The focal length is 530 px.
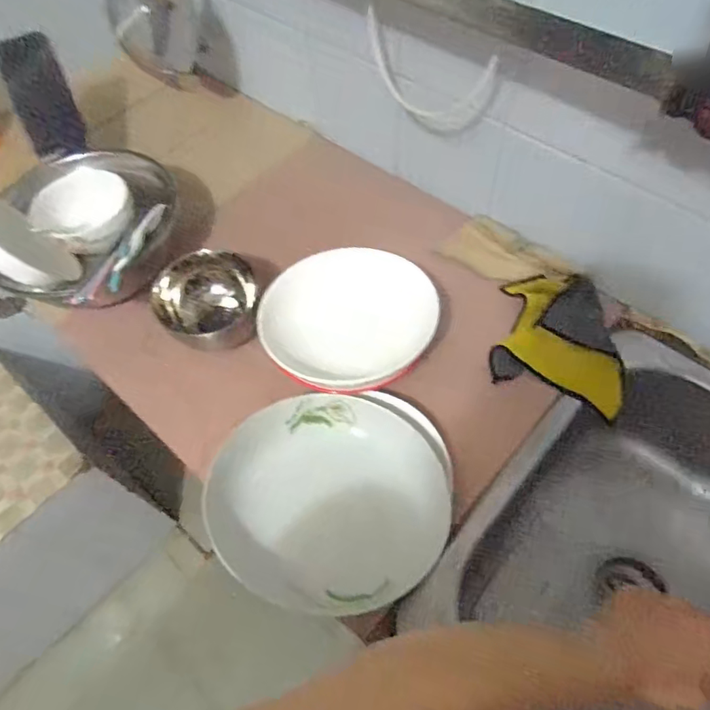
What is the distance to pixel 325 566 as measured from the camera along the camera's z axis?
42.7cm

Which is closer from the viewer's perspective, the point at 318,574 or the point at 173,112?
the point at 318,574

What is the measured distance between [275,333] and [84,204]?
1.010 feet

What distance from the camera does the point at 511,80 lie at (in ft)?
1.70

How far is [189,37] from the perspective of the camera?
785mm

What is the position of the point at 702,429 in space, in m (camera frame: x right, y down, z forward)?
(0.407, 0.088, 0.617)

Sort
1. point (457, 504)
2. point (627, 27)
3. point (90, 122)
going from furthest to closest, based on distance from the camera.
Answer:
1. point (90, 122)
2. point (457, 504)
3. point (627, 27)

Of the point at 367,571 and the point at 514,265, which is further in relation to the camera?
the point at 514,265

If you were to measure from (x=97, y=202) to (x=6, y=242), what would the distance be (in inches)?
4.55

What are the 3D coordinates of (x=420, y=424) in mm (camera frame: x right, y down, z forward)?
(63, 67, 507)

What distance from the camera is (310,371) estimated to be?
0.51 m

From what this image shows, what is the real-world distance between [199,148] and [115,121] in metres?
0.15

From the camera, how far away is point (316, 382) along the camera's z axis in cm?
50.8

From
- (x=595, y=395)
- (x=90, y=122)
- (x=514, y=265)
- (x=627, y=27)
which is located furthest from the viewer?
(x=90, y=122)

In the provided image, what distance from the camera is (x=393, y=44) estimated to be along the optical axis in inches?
22.44

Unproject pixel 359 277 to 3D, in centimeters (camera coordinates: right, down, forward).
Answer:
(0.4, -8.1, 55.1)

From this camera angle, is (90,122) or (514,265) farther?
(90,122)

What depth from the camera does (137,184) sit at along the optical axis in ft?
2.09

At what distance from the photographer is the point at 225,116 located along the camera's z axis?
807mm

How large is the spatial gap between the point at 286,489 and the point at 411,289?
0.23 metres

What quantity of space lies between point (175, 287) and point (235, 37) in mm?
441

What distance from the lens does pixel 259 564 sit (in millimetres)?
419

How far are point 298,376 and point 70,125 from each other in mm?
491
